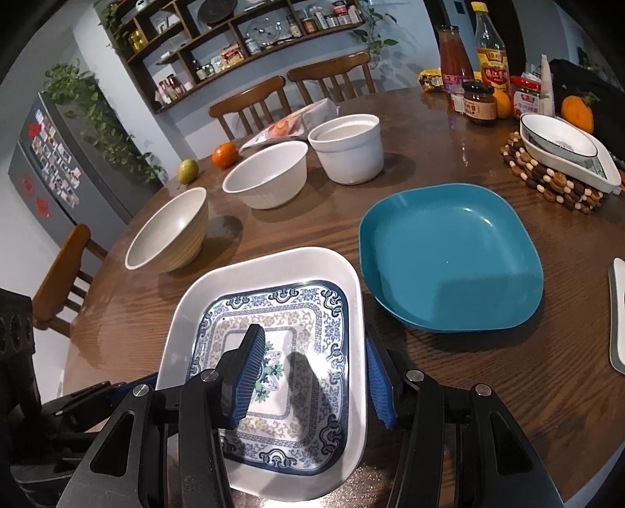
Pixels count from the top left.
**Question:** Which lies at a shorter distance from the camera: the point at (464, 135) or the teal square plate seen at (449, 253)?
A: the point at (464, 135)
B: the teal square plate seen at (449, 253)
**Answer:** B: the teal square plate seen at (449, 253)

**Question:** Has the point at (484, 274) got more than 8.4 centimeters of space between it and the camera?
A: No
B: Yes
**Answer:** B: Yes

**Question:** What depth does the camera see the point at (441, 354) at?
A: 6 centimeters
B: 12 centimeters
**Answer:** B: 12 centimeters

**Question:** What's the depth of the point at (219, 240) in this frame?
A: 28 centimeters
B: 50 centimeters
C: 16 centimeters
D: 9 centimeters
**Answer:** A: 28 centimeters

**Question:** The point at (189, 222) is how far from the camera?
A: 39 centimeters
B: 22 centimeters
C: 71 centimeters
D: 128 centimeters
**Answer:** B: 22 centimeters

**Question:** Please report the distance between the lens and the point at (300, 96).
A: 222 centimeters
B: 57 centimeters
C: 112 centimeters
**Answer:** C: 112 centimeters

